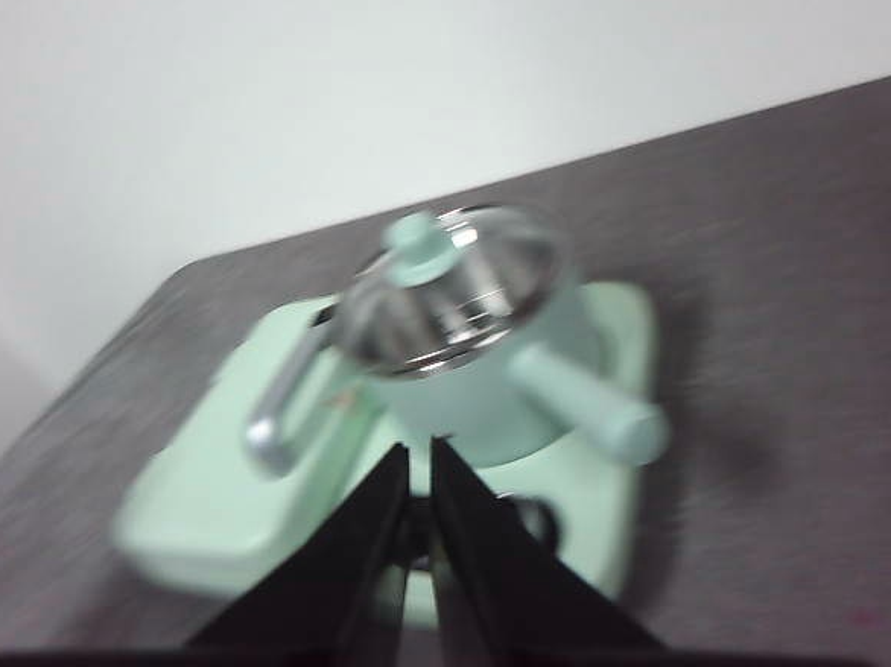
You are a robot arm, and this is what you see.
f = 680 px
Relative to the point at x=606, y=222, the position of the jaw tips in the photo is lower.
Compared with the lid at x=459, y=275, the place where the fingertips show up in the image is lower.
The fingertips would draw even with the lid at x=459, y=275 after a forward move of 0.30 meters.
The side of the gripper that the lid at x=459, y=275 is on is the right.
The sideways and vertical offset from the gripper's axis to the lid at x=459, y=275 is 0.03 meters to the right and 0.07 meters down.
